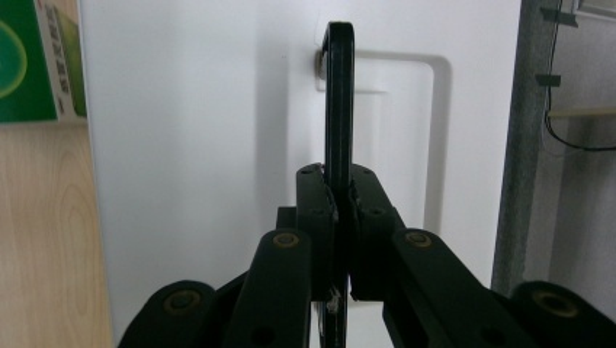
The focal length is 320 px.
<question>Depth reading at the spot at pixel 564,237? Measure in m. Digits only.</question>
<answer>1.38</answer>
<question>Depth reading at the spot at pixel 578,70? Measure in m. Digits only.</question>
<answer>1.26</answer>
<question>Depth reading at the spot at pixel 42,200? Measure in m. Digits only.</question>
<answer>0.28</answer>
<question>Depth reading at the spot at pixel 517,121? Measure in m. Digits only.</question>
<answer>1.20</answer>
